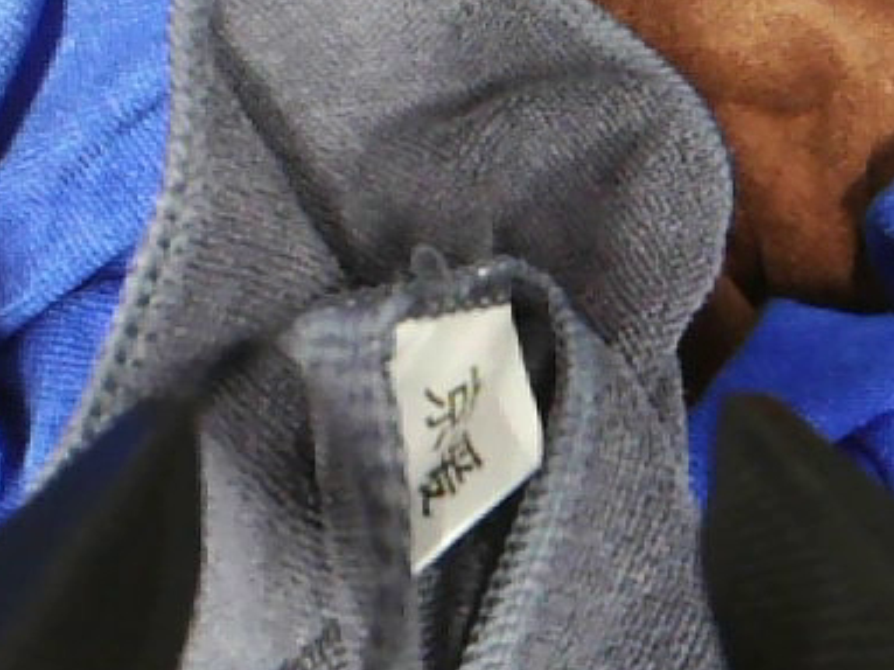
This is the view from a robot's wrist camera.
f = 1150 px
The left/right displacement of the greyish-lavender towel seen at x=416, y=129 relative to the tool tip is 4 millimeters to the left.
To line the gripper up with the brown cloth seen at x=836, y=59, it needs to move 74 millimeters to the right.
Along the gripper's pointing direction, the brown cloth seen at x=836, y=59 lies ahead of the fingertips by 109 millimeters.
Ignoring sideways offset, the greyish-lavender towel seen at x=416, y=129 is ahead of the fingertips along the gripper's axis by 62 millimeters.
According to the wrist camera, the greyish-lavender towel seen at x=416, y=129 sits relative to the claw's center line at 18 millimeters up.
